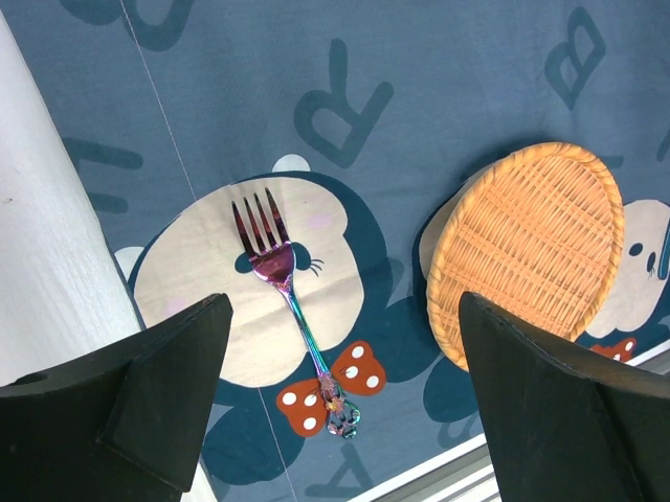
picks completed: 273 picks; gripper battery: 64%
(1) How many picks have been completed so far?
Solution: So far, 273 picks have been completed.
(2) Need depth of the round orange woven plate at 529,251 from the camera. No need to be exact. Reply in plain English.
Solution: About 31cm from the camera.
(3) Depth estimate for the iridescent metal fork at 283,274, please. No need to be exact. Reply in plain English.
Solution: It's 25cm away.
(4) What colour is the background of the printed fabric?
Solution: Dark blue
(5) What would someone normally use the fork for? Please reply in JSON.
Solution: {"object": "fork", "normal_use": "picking up and eating food"}
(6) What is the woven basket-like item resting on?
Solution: It is resting on the fabric printed with cartoon faces and letters.
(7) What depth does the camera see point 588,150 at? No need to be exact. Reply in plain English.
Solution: Roughly 30cm from the viewpoint.
